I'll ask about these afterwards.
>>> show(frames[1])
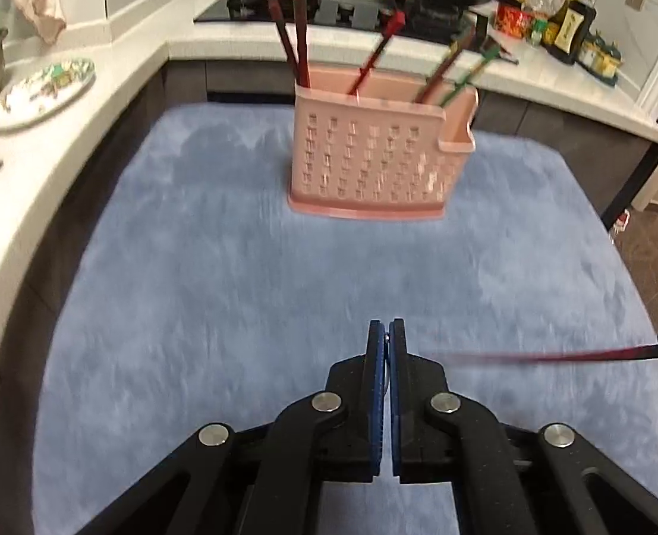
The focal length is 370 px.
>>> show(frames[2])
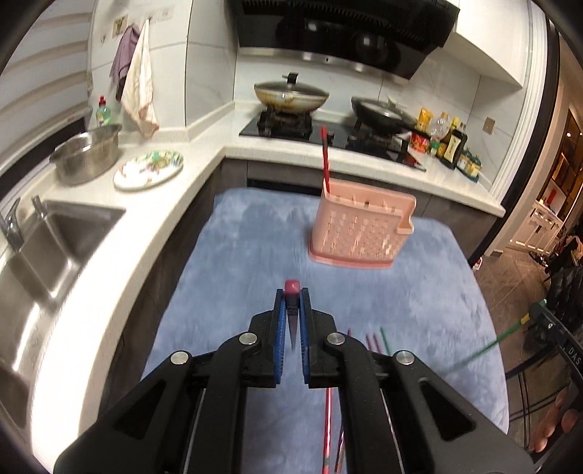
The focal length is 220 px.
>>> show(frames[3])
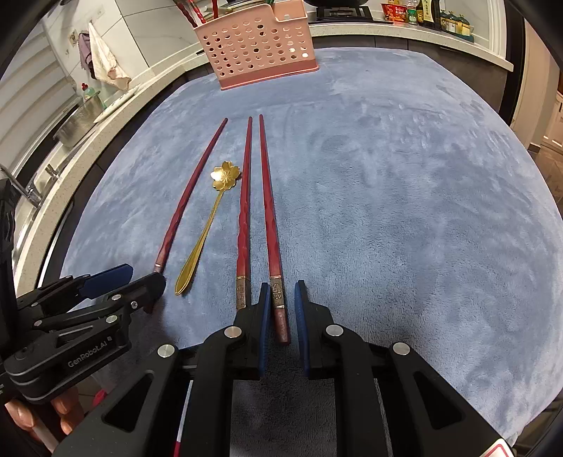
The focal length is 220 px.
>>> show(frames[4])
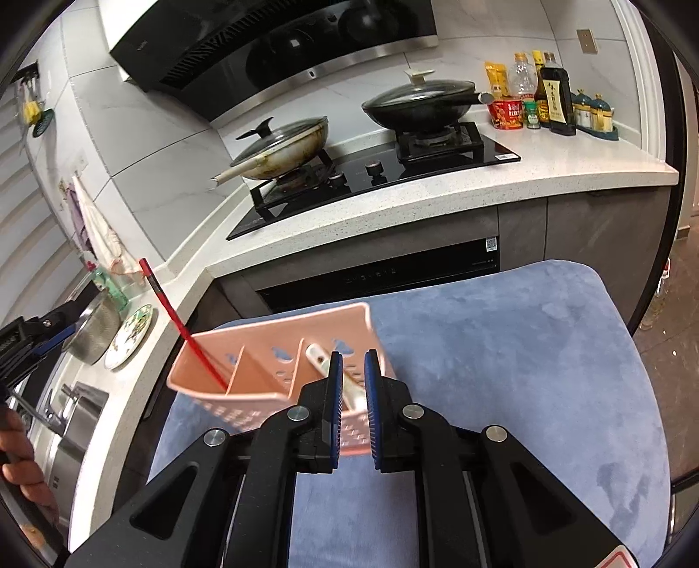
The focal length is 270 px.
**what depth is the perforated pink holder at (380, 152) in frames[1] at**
13.1 inches.

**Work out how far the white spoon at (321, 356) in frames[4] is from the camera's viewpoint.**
8.3 inches.

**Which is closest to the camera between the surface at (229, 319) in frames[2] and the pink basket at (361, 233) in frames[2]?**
The surface at (229, 319) in frames[2].

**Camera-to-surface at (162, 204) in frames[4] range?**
24.4 inches.

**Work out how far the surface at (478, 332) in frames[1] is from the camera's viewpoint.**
13.0 inches.

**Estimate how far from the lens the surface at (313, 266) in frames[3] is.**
5.0 inches.

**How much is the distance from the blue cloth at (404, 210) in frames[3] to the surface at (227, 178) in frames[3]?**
5.5 inches.

